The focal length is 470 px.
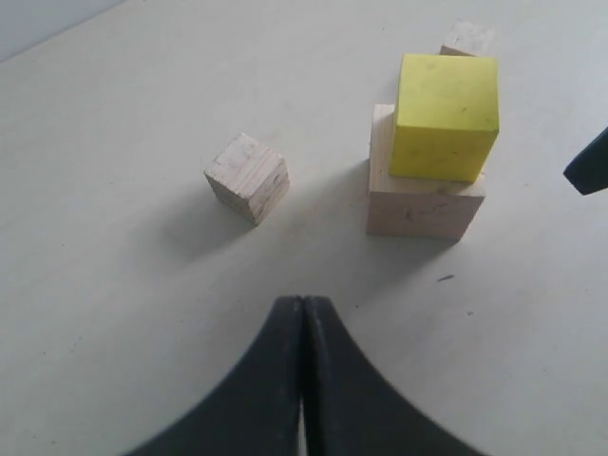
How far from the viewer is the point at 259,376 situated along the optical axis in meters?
0.079

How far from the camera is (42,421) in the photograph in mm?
360

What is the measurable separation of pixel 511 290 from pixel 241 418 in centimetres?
35.5

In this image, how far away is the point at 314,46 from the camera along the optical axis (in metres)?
0.510

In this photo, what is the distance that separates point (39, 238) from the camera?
0.431 meters

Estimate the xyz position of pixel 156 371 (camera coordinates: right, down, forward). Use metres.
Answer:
(-0.114, 0.129, 0.369)

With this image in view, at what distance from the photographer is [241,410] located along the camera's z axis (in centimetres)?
6.9

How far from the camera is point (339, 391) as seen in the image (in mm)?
75

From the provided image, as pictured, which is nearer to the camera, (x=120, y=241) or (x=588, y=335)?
(x=588, y=335)

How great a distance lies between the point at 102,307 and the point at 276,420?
373mm

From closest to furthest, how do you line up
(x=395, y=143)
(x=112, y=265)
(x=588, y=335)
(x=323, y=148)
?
(x=395, y=143), (x=588, y=335), (x=112, y=265), (x=323, y=148)

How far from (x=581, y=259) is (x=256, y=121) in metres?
0.314

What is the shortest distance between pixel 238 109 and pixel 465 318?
291 mm

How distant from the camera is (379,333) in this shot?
0.367 m

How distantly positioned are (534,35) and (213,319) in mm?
427

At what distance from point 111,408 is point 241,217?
0.595ft

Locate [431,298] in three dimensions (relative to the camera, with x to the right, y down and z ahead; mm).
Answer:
(104, 74, 376)

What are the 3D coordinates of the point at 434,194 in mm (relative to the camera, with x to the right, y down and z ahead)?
(94, -9, 330)

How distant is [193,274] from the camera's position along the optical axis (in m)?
0.403

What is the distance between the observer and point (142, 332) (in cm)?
38.4

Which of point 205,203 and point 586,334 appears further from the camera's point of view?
point 205,203

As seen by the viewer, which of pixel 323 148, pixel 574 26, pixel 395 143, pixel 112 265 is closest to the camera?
pixel 395 143
